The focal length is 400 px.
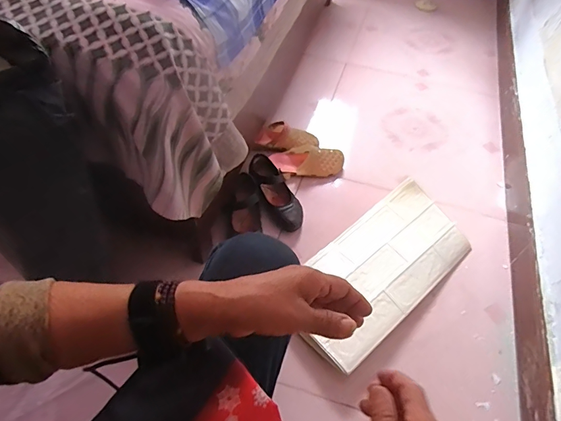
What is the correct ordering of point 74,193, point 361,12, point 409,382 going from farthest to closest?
point 361,12 → point 74,193 → point 409,382

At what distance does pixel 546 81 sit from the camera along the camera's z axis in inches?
43.75

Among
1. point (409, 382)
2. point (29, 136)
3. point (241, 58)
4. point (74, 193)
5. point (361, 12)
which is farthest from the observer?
point (361, 12)

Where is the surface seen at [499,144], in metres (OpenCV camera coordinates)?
(0.716, -0.216, 1.283)

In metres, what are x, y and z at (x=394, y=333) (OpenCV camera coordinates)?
(0.259, 0.276, 0.916)

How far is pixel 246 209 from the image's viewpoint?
1.03 m

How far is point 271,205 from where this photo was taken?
41.34 inches

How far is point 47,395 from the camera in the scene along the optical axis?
31.75 inches

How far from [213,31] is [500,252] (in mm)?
890

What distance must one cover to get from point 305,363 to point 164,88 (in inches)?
24.15

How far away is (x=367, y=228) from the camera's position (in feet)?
3.36

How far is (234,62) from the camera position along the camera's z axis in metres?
0.80

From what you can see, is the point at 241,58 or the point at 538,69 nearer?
the point at 241,58

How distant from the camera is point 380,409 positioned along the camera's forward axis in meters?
0.35

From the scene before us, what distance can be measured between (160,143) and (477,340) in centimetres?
78.7

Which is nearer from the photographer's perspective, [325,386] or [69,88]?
[69,88]

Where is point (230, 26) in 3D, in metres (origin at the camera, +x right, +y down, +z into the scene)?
(-0.093, -0.345, 0.745)

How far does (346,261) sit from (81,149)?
613 millimetres

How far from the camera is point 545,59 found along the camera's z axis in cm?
112.1

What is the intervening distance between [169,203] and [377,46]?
1301 mm

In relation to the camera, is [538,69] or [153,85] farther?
[538,69]

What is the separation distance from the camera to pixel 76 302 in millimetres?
332

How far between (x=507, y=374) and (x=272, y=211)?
642mm
